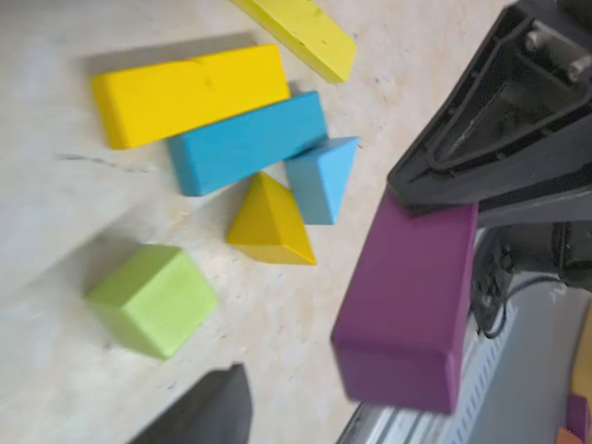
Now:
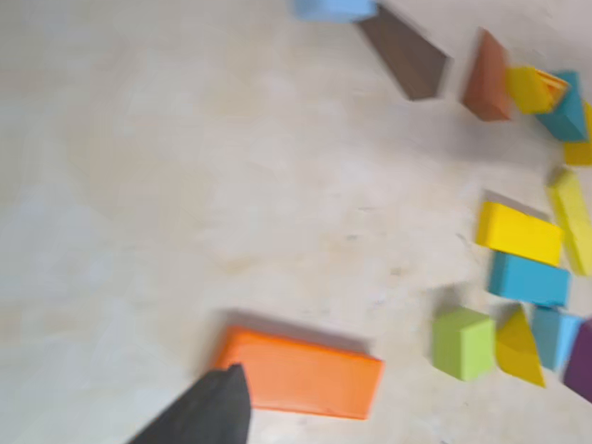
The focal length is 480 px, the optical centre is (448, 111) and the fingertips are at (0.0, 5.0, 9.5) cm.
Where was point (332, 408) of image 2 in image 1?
out of view
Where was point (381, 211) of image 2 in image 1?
out of view
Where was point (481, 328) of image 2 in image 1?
[166, 275]
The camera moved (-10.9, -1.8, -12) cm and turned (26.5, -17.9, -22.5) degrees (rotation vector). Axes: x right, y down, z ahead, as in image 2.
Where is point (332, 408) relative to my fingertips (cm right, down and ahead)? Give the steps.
In image 1: out of view, so can't triangulate
Depth by eye: about 24.4 cm
Right of the camera: about -6.0 cm
Down from the camera: about 14.1 cm
Offset = (right, down, depth) - fingertips = (-6.0, 14.1, 24.4) - (0.0, 5.0, 9.5) = (-6.0, 9.1, 14.9) cm
Would the fingertips close on that exact spot? no
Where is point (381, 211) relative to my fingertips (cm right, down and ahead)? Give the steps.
In image 1: out of view, so can't triangulate
Depth by eye: about 28.7 cm
Right of the camera: about -4.0 cm
Down from the camera: about 5.6 cm
Offset = (right, down, depth) - fingertips = (-4.0, 5.6, 28.7) - (0.0, 5.0, 9.5) = (-4.0, 0.6, 19.2) cm
Would the fingertips close on that exact spot? no
